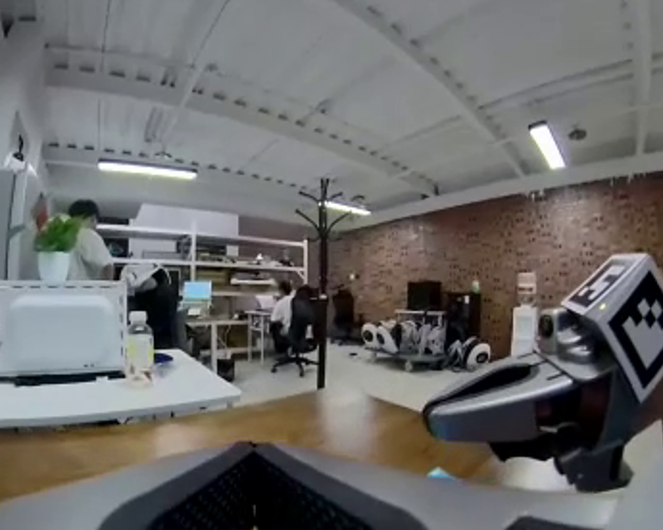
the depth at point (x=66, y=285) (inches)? 19.7 in
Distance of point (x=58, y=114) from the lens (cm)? 187.8 cm
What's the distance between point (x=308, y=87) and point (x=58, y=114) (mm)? 2434 mm
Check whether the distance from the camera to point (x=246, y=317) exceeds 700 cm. No
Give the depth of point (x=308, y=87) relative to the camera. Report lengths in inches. 96.4 in
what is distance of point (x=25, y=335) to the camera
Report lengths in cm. 40.6 cm
